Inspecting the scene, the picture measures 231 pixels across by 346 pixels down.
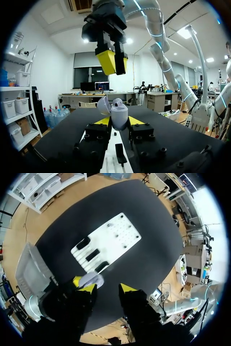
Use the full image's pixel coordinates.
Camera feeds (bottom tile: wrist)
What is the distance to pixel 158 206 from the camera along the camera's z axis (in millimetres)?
362

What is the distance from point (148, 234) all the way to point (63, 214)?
452mm

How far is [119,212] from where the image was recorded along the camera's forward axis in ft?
1.074

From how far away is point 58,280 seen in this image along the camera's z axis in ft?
0.997

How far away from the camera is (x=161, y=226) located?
0.370 meters

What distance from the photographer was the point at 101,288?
340 mm

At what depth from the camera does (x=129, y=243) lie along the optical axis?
1.107ft

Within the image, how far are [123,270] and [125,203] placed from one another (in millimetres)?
352

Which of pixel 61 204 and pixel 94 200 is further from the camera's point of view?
pixel 61 204

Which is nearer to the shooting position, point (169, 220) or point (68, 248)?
point (68, 248)

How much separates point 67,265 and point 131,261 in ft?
0.983

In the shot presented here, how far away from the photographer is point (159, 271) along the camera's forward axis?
38.9 centimetres

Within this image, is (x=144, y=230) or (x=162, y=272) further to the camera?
(x=162, y=272)

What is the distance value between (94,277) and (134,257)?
0.257m

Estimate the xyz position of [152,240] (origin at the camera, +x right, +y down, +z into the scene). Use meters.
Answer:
(0.225, -0.092, 0.365)

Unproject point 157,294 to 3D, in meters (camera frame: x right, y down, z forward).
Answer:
(0.710, 0.561, 0.900)

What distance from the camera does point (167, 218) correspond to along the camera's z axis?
376 millimetres

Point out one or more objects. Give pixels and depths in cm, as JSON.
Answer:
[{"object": "case", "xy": [92, 280], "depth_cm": 14.9}]
